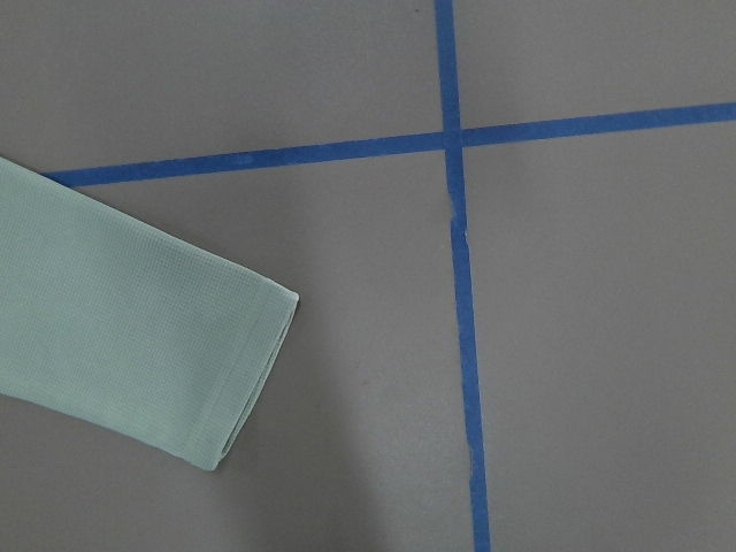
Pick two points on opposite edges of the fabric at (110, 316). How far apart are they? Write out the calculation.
True span ≈ 12.8 cm
Edge pixels: (67, 413), (151, 228)
Span in pixels = √((151 − 67)² + (413 − 228)²) = 203 px
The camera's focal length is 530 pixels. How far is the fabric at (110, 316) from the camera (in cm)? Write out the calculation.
Depth = focal length × true span ÷ span in pixels = 530 × 12.8 ÷ 203 = 33.4 cm
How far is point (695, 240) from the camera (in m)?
0.307
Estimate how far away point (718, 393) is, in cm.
31.7
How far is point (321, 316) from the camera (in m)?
0.320
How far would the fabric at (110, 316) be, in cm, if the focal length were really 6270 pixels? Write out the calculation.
Depth = focal length × true span ÷ span in pixels = 6270 × 12.8 ÷ 203 = 395.3 cm
